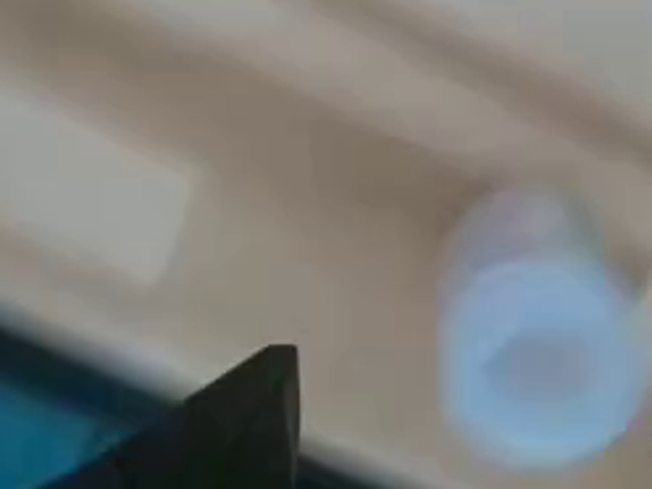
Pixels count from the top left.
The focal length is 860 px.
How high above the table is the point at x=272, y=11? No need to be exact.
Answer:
Its height is 0 mm.
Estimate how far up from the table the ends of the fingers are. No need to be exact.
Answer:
The tips are 89 mm up.
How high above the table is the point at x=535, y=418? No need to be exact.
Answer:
It's 61 mm up.
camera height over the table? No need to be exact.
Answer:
The camera is at 183 mm.
